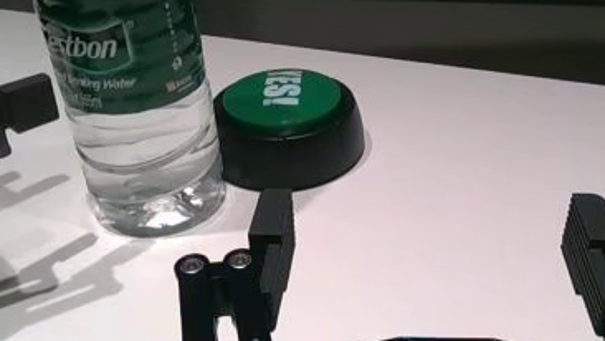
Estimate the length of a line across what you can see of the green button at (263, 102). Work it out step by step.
True size ≈ 6.2 cm
Edge pixels: (223, 102), (338, 102)
Apparent size = 338 - 223 = 115 px
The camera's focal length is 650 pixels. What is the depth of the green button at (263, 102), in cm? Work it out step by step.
Depth = focal length · true size / apparent size = 650 · 6.2 / 115 = 35.0 cm
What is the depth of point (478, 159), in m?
0.368
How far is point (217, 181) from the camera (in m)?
0.327
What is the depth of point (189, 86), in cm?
28.5
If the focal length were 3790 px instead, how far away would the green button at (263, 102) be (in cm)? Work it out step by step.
Depth = focal length · true size / apparent size = 3790 · 6.2 / 115 = 204.3 cm
